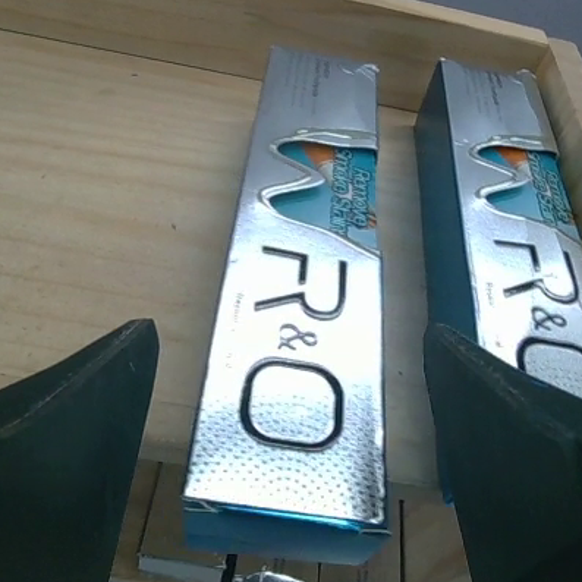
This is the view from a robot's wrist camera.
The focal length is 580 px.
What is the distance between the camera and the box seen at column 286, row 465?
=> 132 millimetres.
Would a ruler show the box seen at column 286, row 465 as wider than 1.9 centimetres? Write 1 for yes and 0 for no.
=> 1
